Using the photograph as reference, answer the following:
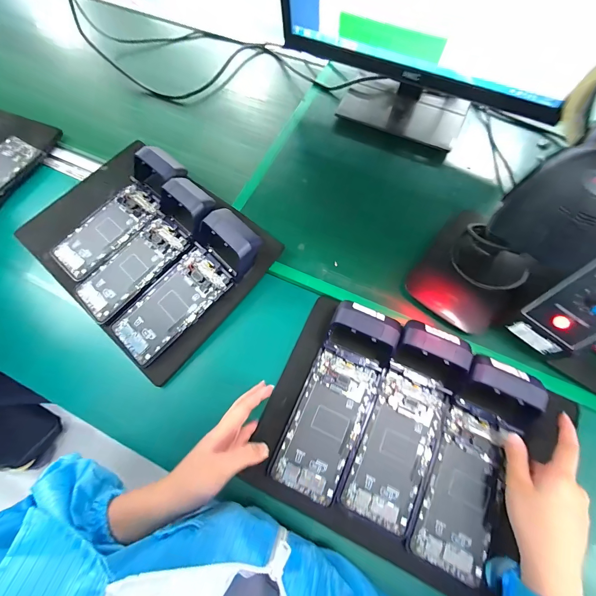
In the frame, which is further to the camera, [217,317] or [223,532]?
[217,317]

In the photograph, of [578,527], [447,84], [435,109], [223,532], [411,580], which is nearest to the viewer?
[223,532]

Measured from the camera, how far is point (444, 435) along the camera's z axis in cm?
33.7

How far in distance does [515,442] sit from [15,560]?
0.406 metres

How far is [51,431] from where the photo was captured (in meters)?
0.921

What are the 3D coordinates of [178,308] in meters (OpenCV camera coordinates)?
(-0.158, 0.014, 0.389)

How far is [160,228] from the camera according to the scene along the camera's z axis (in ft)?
1.408

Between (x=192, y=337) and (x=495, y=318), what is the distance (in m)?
0.395

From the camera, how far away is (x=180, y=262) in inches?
16.01

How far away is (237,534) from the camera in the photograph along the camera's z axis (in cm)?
23.2

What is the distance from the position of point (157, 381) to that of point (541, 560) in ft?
1.416

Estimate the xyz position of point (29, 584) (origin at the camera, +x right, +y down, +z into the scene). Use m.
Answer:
(-0.136, 0.145, 0.149)

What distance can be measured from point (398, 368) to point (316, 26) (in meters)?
0.520

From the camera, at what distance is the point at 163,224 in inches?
17.03

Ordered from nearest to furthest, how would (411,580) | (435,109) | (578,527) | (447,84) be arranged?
1. (578,527)
2. (411,580)
3. (447,84)
4. (435,109)

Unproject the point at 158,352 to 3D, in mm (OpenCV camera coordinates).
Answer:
(-179, 71, 378)

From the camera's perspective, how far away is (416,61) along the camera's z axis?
433 mm

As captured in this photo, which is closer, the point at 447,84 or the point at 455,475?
the point at 455,475

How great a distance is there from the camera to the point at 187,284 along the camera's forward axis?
15.48 inches

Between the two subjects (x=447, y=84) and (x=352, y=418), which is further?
(x=447, y=84)

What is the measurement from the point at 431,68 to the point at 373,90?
0.432ft

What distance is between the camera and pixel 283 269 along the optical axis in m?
0.416

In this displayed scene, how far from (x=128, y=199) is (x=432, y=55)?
49.0 cm
